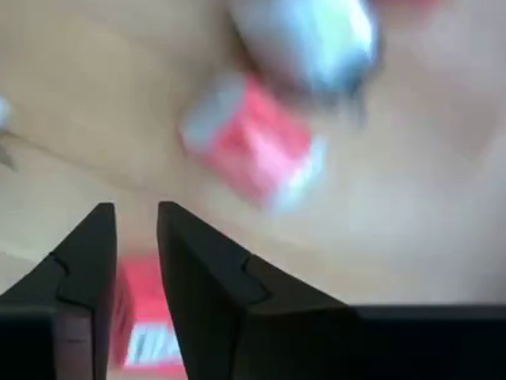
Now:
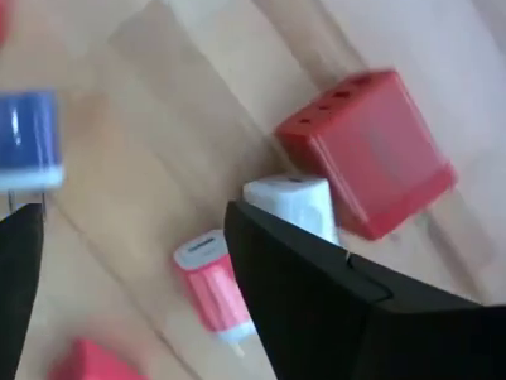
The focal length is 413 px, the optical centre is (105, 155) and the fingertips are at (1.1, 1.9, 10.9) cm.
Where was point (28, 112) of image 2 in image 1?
out of view
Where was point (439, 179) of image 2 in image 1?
out of view
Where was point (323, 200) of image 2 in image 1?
out of view
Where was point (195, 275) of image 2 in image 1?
[215, 143]
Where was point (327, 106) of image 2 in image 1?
out of view
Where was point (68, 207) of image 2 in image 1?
[38, 134]
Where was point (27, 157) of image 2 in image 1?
out of view
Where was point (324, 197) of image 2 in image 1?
out of view
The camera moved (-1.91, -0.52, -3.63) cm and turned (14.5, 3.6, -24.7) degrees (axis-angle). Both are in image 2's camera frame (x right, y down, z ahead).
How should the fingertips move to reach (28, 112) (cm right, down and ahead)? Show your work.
In image 1: out of view, so can't triangulate
Depth ≈ 14.4 cm
Right of the camera = (x − centre x) × depth / focal length = (28 − 105) × 14.4 / 413 = -2.7 cm
Down from the camera = (y − centre y) × depth / focal length = (112 − 155) × 14.4 / 413 = -1.5 cm
From the fingertips = (right, down, depth) − fingertips = (-2.7, -1.5, 14.4) − (1.1, 1.9, 10.9) = (-3.8, -3.4, 3.5) cm
Is that point where the fingertips would close? no
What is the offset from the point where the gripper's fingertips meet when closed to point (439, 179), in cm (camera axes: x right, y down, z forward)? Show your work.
In image 1: out of view, so can't triangulate
Depth ≈ 16.3 cm
Right of the camera ≈ 13.4 cm
Down from the camera ≈ 1.0 cm
From the fingertips = (right, down, depth) − fingertips = (13.4, 1.0, 16.3) − (1.1, 1.9, 10.9) = (12.3, -0.9, 5.4) cm
Is that point where the fingertips would close? no
